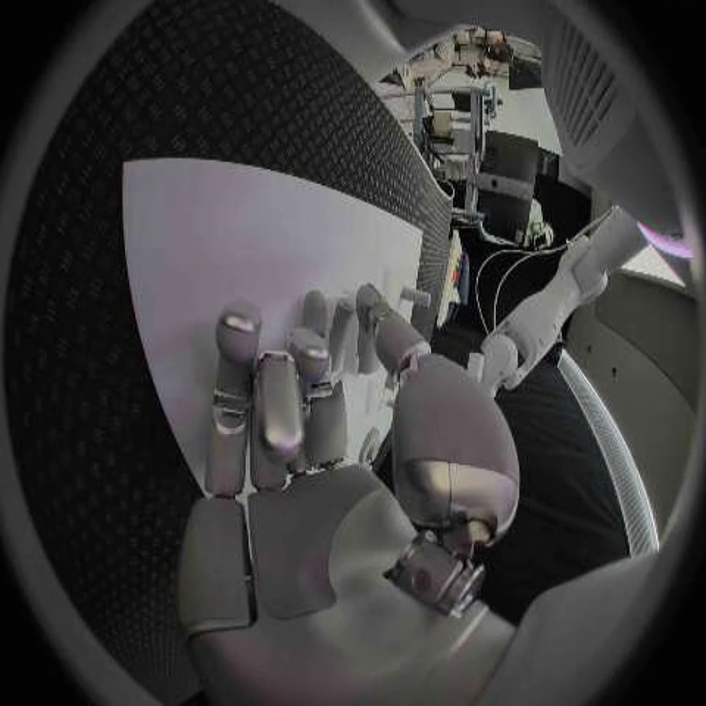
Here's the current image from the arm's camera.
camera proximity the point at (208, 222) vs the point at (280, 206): the point at (208, 222)
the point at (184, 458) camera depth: 84 mm
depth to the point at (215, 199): 67 mm
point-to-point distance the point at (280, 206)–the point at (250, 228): 21 mm
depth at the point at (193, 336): 75 mm
